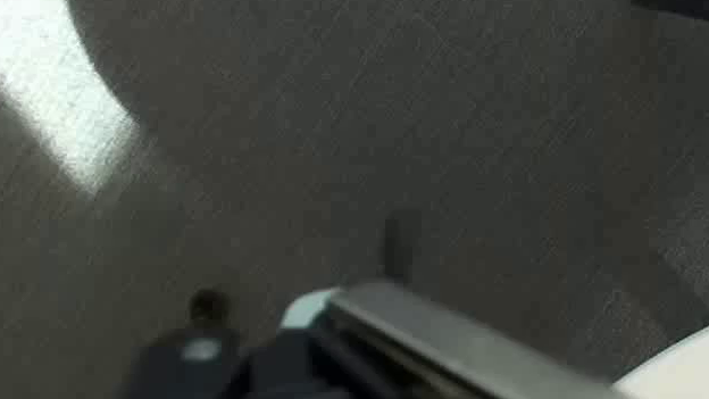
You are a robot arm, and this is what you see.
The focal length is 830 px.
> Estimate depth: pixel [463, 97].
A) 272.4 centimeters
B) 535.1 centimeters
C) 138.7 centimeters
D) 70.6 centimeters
C
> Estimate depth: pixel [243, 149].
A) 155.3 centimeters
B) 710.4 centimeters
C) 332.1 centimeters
A
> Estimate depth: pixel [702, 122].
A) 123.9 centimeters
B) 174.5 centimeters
A
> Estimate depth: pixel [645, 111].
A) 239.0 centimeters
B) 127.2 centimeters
B
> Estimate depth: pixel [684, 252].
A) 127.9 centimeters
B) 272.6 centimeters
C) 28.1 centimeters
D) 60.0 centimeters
A
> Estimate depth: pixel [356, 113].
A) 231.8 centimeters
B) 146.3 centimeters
B
